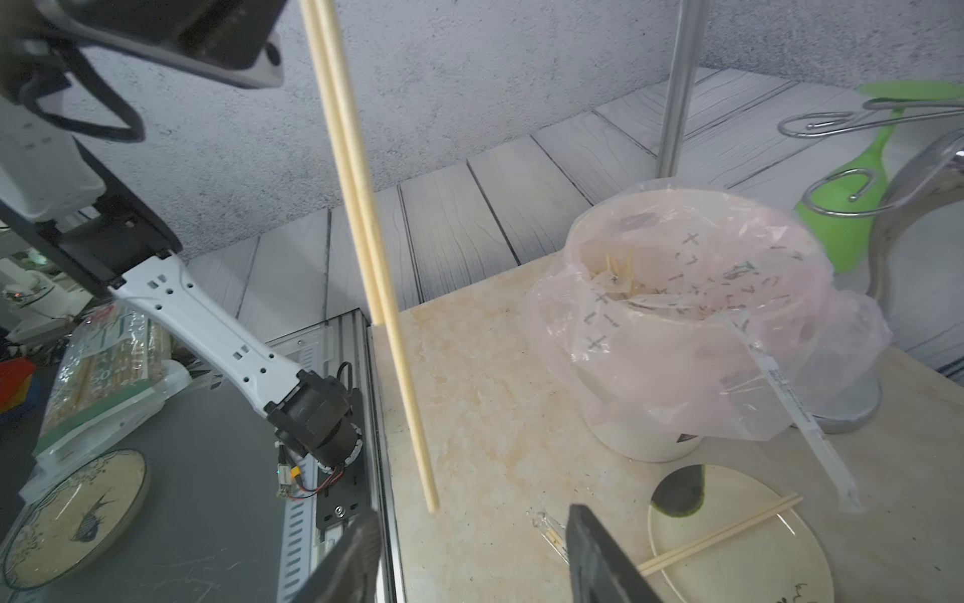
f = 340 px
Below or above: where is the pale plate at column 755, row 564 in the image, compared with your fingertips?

Below.

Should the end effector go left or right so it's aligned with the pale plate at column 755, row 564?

Right.

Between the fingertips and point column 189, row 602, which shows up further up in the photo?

The fingertips.

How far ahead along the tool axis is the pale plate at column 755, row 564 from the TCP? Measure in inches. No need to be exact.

Approx. 5in.

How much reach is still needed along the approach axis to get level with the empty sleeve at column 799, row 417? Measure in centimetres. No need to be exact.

Approx. 9cm.

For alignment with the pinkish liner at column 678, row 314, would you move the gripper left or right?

Right.

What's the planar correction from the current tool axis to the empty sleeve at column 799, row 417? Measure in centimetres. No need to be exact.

Right: 18cm, down: 4cm.

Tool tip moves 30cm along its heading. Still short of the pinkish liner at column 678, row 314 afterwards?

No.

